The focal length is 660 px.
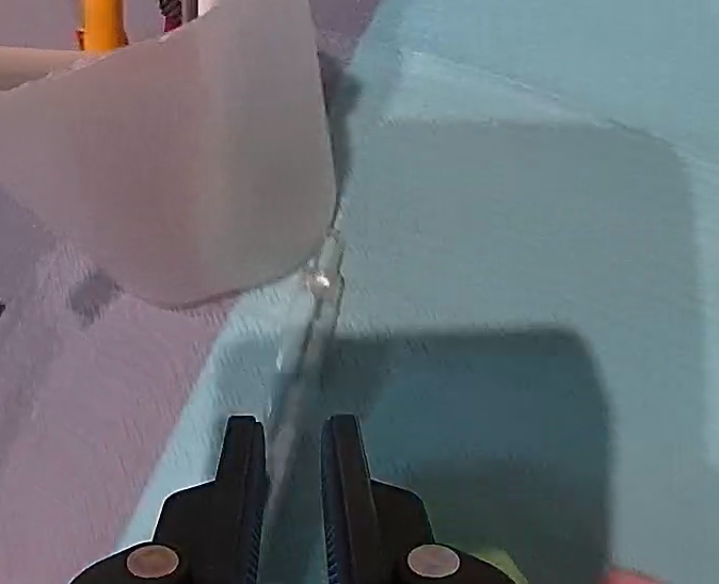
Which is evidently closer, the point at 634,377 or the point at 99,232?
the point at 99,232

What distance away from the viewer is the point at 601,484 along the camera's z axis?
0.479 ft

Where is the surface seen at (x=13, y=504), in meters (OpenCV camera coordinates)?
(-0.089, 0.057, 0.149)

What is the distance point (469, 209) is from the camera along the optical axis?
17.0 cm

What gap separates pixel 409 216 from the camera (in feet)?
0.56

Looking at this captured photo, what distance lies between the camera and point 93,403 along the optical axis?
6.22 inches

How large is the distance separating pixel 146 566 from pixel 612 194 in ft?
0.48

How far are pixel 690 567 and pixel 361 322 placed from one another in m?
0.10

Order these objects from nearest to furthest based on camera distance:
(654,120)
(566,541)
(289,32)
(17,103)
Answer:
1. (17,103)
2. (289,32)
3. (566,541)
4. (654,120)

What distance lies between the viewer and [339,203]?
173 mm

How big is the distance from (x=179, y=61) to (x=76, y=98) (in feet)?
0.05

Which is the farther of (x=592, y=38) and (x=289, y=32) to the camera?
(x=592, y=38)

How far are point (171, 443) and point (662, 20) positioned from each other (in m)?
0.20

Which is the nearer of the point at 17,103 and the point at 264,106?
the point at 17,103

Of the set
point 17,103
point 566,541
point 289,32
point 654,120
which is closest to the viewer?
point 17,103

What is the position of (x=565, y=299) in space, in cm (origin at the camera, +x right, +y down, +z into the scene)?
(5.2, 0.2, 16.1)

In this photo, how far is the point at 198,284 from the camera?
15.4cm

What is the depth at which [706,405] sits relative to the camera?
0.493 feet

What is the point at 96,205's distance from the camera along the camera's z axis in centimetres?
11.1

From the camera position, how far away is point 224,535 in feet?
0.28

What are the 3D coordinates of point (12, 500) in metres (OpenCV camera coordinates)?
(-0.090, 0.056, 0.150)

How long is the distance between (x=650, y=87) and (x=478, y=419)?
113 millimetres
